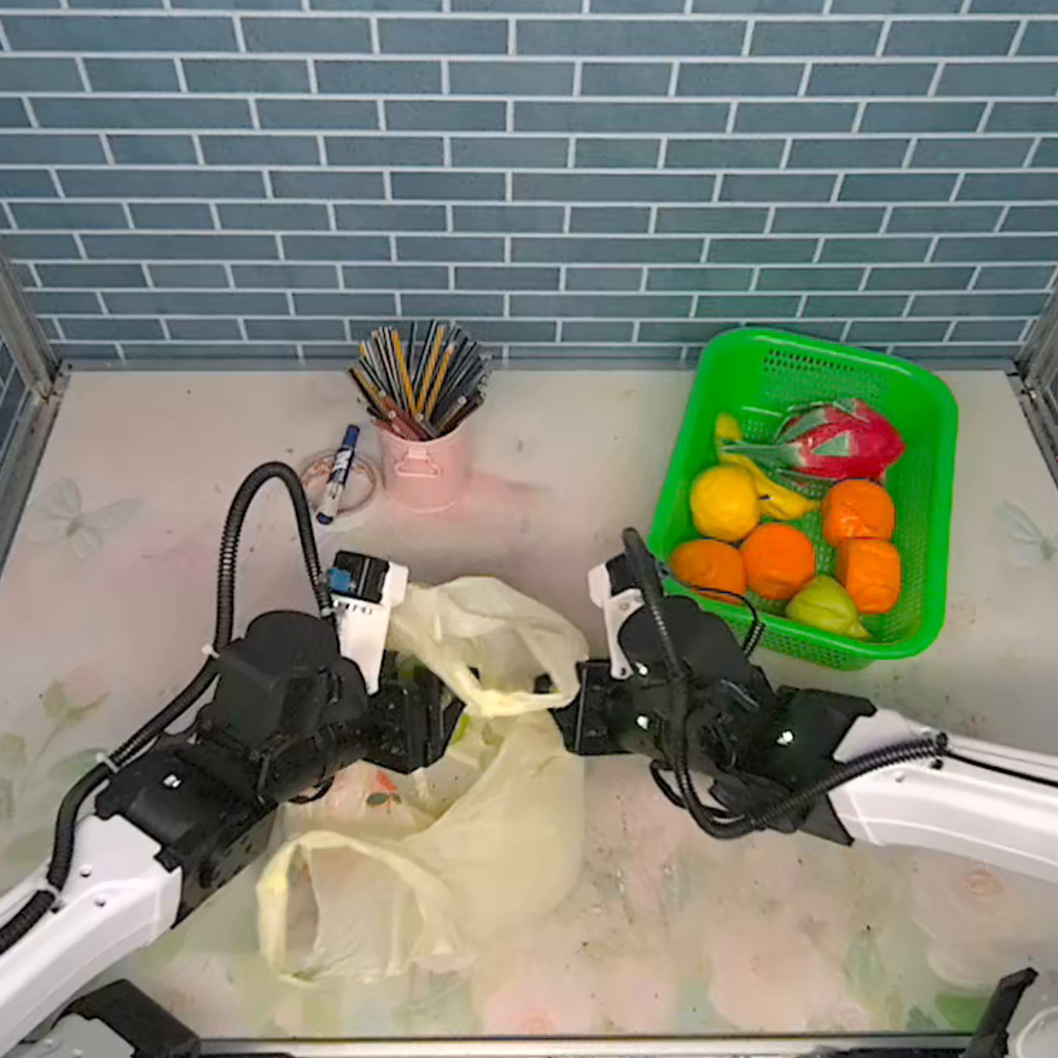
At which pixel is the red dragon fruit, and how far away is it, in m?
(831, 440), 1.065 m
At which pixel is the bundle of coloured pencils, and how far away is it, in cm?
(423, 381), 105.6 cm
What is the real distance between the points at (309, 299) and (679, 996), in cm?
80.3
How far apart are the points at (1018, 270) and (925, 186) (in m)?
0.180
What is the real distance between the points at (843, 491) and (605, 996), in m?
0.530
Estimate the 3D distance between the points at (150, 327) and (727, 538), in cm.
70.9
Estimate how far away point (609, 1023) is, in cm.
79.4
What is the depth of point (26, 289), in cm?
117.9
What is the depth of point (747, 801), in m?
0.623
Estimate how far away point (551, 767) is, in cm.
78.1
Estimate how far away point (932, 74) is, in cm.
98.9
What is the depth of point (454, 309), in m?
1.214
